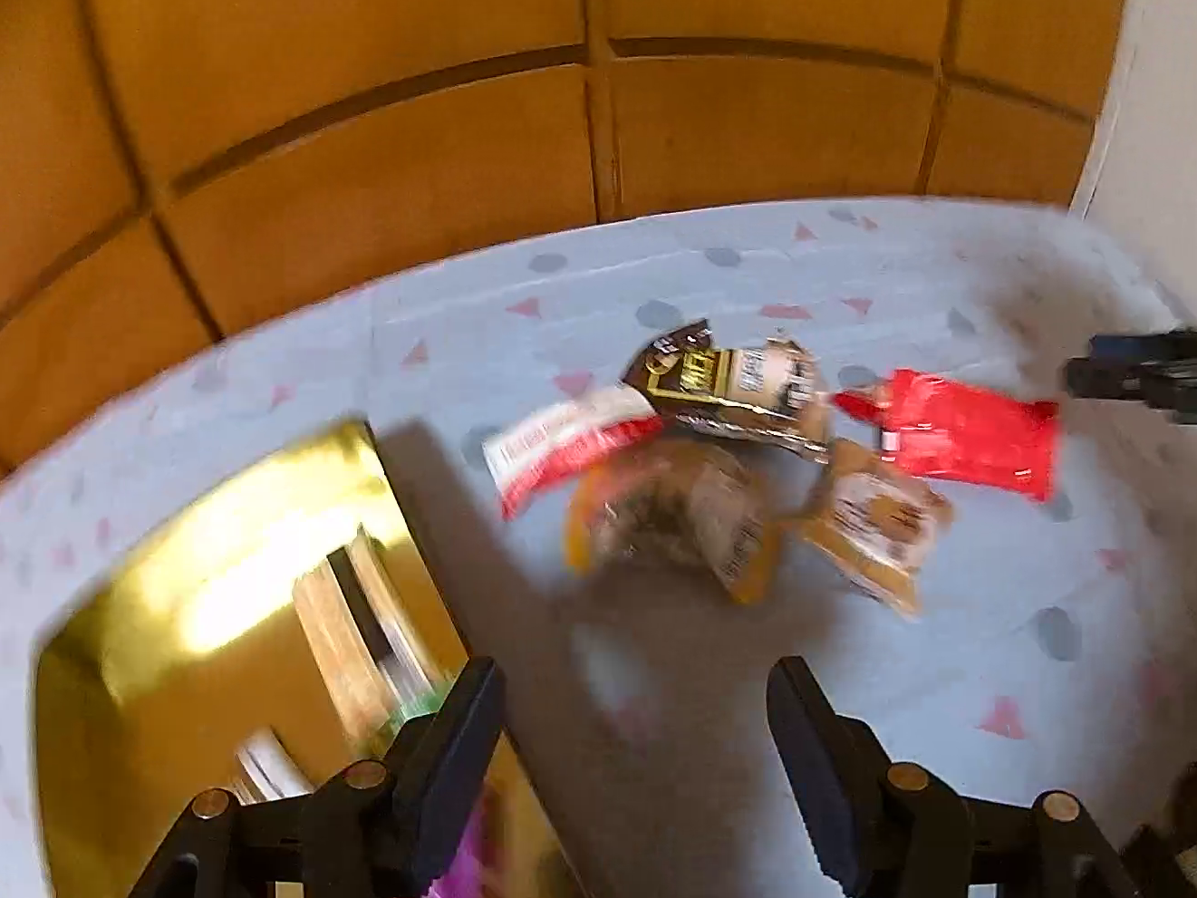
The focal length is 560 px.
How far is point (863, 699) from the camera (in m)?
0.197
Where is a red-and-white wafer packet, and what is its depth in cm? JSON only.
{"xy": [558, 442], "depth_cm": 25.5}
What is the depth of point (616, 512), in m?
0.223
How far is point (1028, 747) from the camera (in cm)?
17.6
